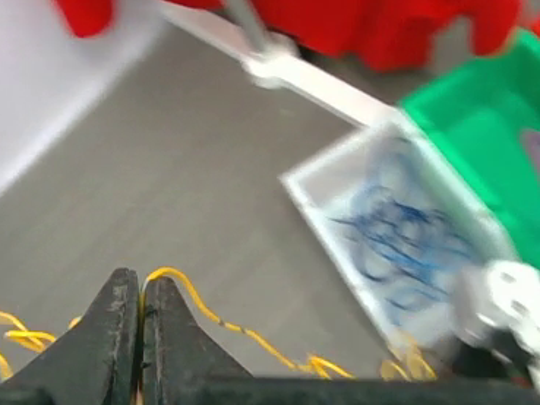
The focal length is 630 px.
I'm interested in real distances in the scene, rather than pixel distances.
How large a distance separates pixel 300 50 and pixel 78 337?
66.5 centimetres

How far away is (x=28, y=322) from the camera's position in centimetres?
69.7

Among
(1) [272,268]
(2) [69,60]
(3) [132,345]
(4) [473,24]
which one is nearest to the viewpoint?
(3) [132,345]

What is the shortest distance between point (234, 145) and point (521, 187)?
284 millimetres

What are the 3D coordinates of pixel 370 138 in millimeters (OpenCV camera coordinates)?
(88, -58, 598)

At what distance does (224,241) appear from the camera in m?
0.673

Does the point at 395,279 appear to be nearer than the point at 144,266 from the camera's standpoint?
Yes

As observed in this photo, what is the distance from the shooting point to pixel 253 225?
671 mm

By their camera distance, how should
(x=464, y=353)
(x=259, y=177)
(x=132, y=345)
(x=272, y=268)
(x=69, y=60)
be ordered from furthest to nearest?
(x=69, y=60)
(x=259, y=177)
(x=272, y=268)
(x=464, y=353)
(x=132, y=345)

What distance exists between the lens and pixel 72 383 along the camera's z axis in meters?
0.077

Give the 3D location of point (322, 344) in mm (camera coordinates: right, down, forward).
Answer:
(46, 132, 607)

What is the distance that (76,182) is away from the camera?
2.479ft

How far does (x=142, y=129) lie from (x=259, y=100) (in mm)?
147

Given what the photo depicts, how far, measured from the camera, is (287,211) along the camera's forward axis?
668 mm

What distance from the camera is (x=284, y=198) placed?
67.5 centimetres

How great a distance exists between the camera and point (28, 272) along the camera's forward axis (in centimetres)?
72.5

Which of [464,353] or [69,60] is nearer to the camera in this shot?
[464,353]

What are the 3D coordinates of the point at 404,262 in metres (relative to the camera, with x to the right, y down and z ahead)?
(0.119, 0.055, 0.612)

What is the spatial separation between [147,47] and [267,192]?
0.899 feet

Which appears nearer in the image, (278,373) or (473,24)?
(473,24)

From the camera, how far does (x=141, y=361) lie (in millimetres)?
94

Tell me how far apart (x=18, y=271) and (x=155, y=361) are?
703 millimetres

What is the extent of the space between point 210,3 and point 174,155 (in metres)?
0.174
